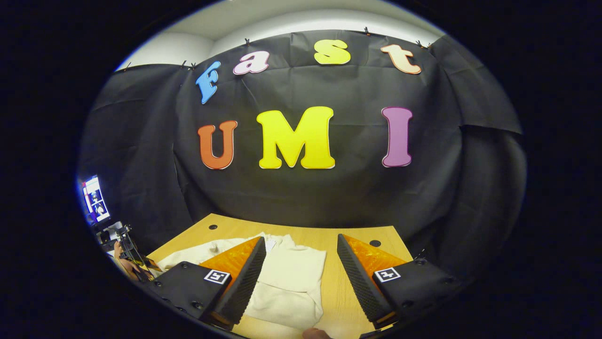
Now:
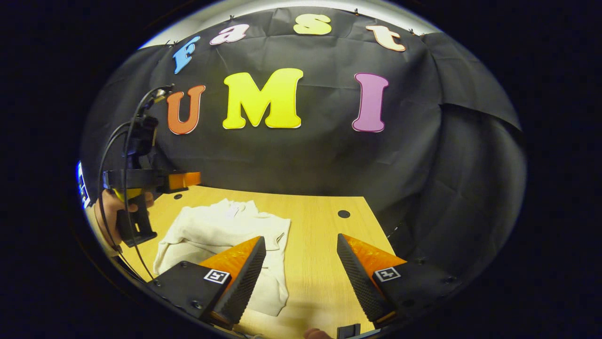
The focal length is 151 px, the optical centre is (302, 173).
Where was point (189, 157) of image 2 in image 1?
[224, 192]
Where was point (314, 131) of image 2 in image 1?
[347, 169]
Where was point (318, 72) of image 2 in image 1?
[347, 109]
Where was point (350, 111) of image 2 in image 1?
[380, 148]
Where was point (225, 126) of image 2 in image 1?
[261, 165]
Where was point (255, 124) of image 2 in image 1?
[291, 165]
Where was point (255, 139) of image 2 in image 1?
[291, 178]
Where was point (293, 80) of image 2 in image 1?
[325, 120]
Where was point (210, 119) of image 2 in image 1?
[246, 156]
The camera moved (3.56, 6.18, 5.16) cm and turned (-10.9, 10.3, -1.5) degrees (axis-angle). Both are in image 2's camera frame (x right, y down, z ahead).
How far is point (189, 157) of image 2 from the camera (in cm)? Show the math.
Same point in image 1: (224, 192)
Lens distortion: too large to triangulate
Depth by eye ≈ 67.4 cm
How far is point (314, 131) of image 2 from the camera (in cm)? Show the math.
Same point in image 1: (347, 169)
Lens distortion: too large to triangulate
Depth by eye ≈ 61.9 cm
